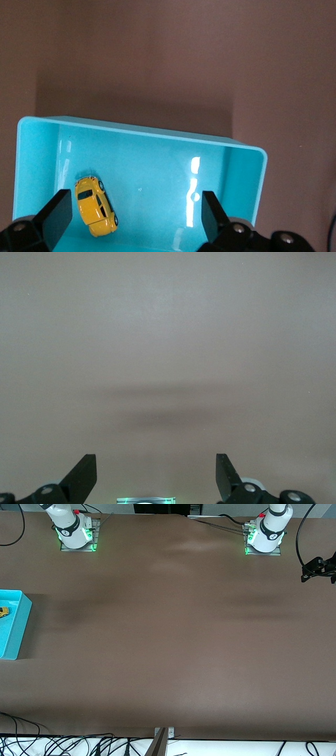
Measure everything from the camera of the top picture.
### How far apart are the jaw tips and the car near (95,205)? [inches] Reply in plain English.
The car near (95,205) sits 9.1 in from the gripper's fingertips.

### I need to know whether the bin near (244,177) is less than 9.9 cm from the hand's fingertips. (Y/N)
N

